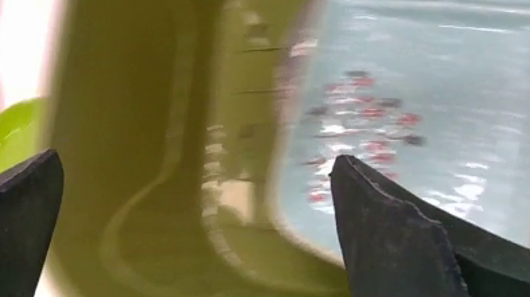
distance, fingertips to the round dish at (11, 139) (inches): 16.9
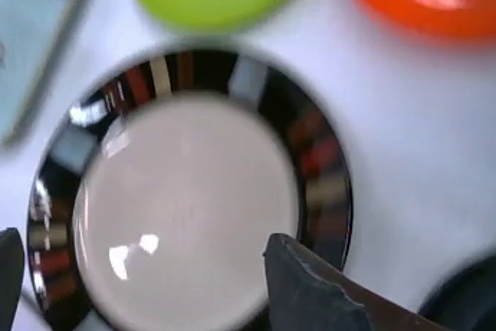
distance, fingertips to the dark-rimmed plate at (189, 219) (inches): 8.6
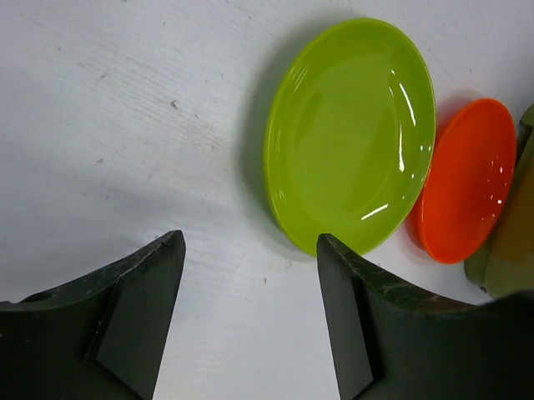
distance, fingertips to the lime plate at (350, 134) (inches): 4.4
